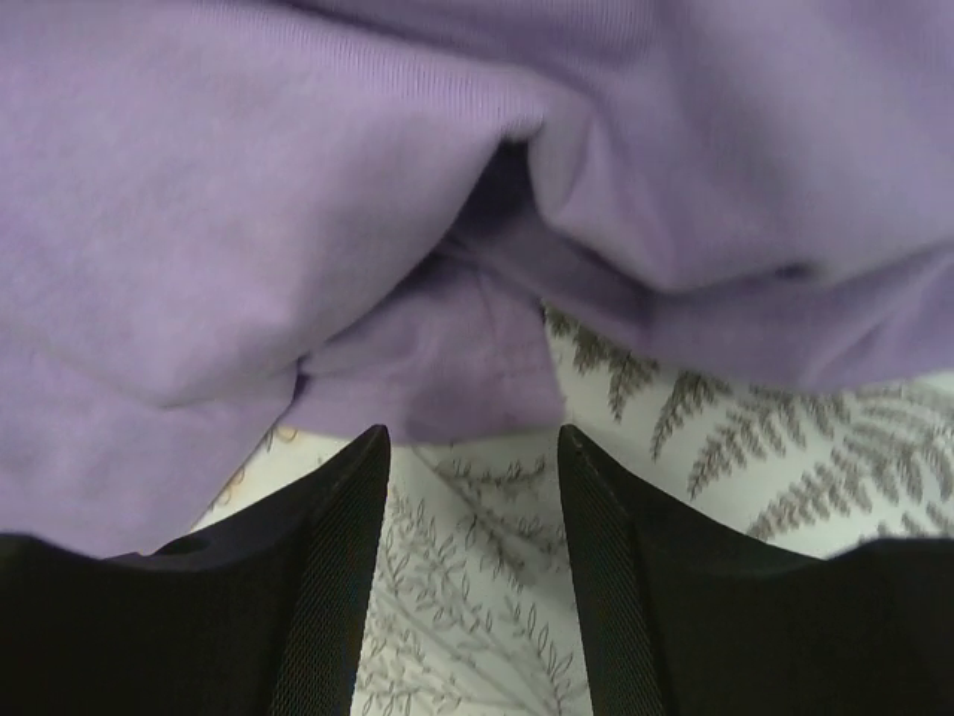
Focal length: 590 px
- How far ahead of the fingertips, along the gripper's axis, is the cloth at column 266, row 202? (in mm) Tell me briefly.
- I'd say 7mm.
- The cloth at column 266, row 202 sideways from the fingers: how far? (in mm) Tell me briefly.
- Probably 36mm left.
